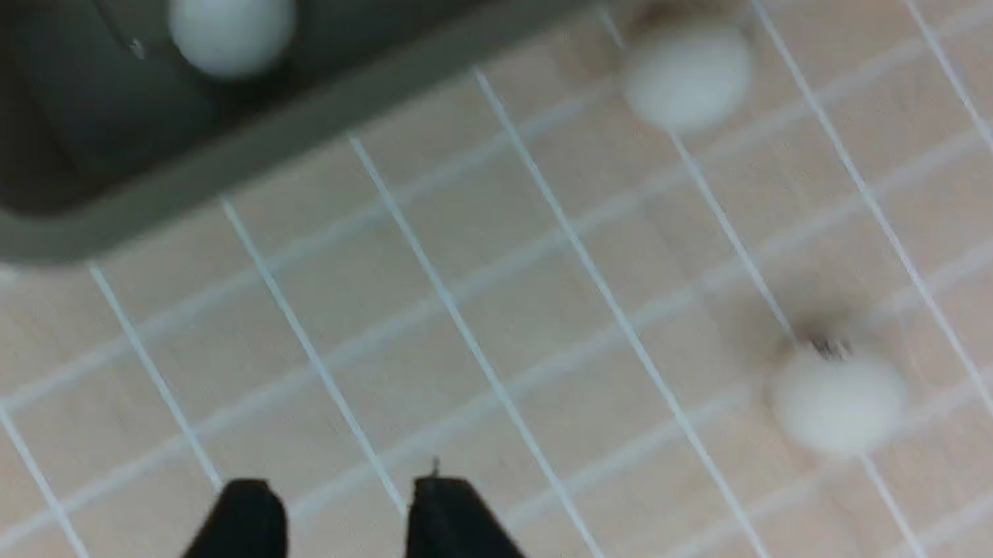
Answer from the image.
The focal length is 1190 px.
Which border of the image, left or right, is farther from the matte white plastic ball located at x=687, y=71? Answer: Left
If this photo were flipped left-to-right, on which side would the matte white plastic ball located at x=687, y=71 appear, left or right? Answer: Left
